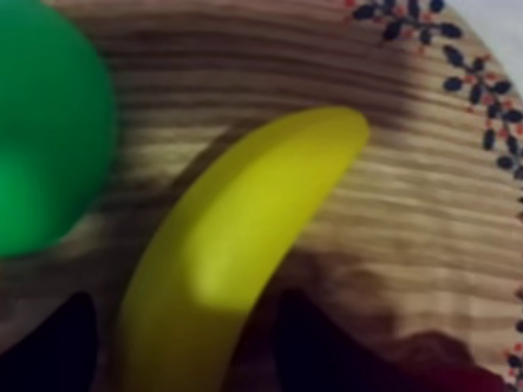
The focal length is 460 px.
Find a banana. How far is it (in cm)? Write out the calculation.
Pixel: (243, 226)
Edges: (165, 218), (271, 277)
Apparent size = √((271 − 165)² + (277 − 218)²) = 121 px
Physical size ≈ 3.0 cm
Distance = focal length × physical size / apparent size = 460 × 3.0 / 121 = 11.4 cm
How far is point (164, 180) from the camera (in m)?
0.137
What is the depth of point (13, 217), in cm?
9.4
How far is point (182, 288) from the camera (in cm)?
10.4
